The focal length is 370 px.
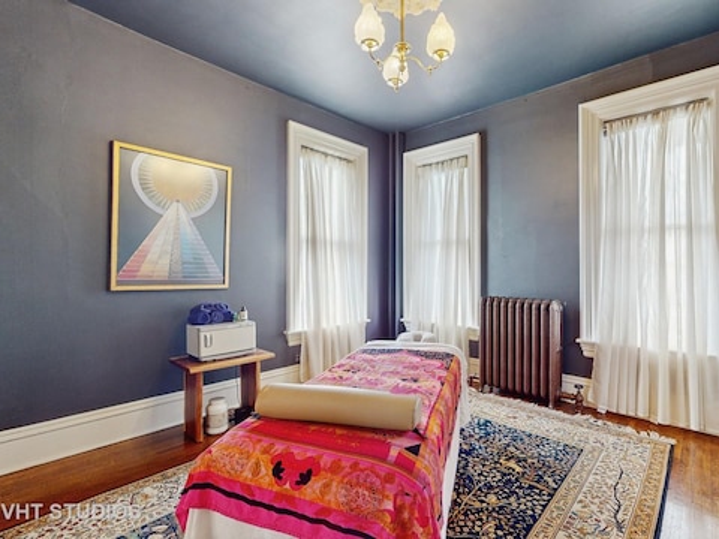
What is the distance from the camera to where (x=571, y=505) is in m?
1.69

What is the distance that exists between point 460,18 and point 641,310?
2511mm

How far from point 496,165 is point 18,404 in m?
4.03

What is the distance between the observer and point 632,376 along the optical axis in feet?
8.67

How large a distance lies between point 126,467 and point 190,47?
2908mm

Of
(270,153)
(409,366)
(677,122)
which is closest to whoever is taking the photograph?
(409,366)

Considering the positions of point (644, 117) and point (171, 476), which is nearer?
point (171, 476)

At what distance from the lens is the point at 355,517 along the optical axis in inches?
41.4

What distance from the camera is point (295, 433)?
130cm

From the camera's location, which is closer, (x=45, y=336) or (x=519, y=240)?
(x=45, y=336)

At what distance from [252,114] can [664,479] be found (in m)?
3.97

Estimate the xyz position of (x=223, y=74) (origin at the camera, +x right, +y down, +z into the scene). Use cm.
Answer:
(-110, -163, 328)

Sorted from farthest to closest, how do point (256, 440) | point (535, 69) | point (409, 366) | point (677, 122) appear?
point (535, 69) → point (677, 122) → point (409, 366) → point (256, 440)

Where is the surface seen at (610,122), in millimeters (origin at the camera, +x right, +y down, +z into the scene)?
(2126, -1246, 2868)

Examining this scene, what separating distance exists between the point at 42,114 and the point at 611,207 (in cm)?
400

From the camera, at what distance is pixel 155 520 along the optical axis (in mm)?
1851

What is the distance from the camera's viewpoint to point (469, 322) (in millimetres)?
3831

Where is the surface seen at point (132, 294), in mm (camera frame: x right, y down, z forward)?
(-1557, 174, 2840)

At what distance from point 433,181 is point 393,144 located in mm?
796

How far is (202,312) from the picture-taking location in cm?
292

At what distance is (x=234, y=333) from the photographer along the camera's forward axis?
2.95 m

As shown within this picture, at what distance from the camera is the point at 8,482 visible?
229 centimetres

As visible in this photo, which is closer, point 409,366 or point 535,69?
point 409,366
